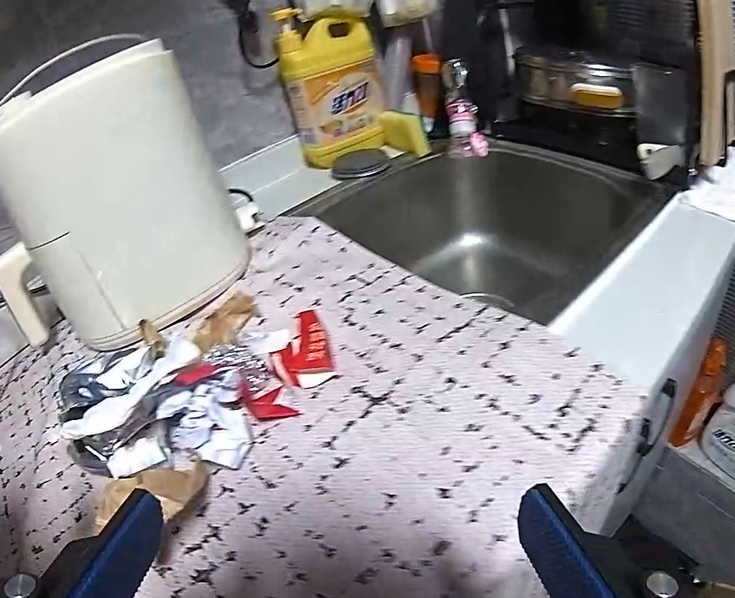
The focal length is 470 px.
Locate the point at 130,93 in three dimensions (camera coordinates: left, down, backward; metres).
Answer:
(0.186, -0.172, -0.317)

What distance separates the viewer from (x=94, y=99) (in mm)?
297

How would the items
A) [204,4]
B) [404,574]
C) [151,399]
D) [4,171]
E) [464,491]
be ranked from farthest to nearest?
[204,4] → [4,171] → [151,399] → [464,491] → [404,574]

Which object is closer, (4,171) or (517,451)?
(517,451)

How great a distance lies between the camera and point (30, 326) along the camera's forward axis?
0.412 metres

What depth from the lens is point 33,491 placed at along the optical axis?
28.5 cm

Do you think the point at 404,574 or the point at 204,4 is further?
the point at 204,4

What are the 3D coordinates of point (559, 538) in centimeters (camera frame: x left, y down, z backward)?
(-4.3, 5.0, -8.6)

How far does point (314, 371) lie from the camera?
1.088 feet

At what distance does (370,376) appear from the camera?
1.070 ft

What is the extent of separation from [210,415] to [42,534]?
0.574 feet

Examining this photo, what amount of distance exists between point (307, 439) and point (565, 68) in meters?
0.556

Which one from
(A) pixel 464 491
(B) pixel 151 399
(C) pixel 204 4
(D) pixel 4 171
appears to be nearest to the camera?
(A) pixel 464 491

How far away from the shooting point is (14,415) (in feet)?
1.226

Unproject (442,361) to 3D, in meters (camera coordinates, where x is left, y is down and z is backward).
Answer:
(-0.052, 0.042, -0.315)

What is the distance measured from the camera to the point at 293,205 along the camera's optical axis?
601mm

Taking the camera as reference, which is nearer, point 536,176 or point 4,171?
point 4,171

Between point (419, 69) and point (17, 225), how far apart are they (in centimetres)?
64.3

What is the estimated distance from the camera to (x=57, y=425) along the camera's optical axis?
0.346m

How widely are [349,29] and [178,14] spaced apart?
24.8cm

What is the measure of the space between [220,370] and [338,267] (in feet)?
0.599

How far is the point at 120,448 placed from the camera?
0.276 m

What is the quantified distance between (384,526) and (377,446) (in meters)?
0.055
